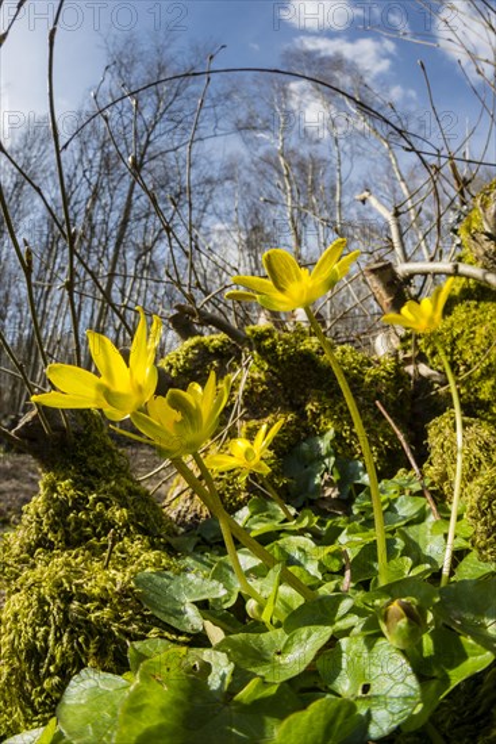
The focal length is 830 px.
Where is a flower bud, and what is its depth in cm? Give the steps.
Position in the image: (403, 622)
Opposite edges: (395, 599), (410, 645)
Size in pixels = √((410 − 395)² + (645 − 599)²) = 48 px
True size ≈ 1.2 cm
Depth = focal length × true size ÷ size in pixels = 830 × 1.2 ÷ 48 = 20.8 cm
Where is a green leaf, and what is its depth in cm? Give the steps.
Position in the image: (276, 651)
Opposite edges: (216, 648), (327, 640)
Size in pixels = √((327 − 216)² + (648 − 640)²) = 111 px
True size ≈ 2.9 cm
Depth = focal length × true size ÷ size in pixels = 830 × 2.9 ÷ 111 = 21.7 cm
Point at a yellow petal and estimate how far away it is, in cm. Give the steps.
Position in the image: (139, 351)
Opposite edges: (137, 384), (141, 307)
Size in pixels = √((141 − 137)² + (384 − 307)²) = 77 px
True size ≈ 2.0 cm
Depth = focal length × true size ÷ size in pixels = 830 × 2.0 ÷ 77 = 21.6 cm
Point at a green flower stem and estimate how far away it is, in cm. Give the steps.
Position in the image: (361, 443)
Opposite edges: (307, 307), (385, 583)
Size in pixels = √((385 − 307)² + (583 − 307)²) = 287 px
True size ≈ 8.0 cm
Depth = focal length × true size ÷ size in pixels = 830 × 8.0 ÷ 287 = 23.1 cm
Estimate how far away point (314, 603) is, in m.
0.232
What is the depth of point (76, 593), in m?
0.281
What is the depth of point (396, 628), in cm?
20.4
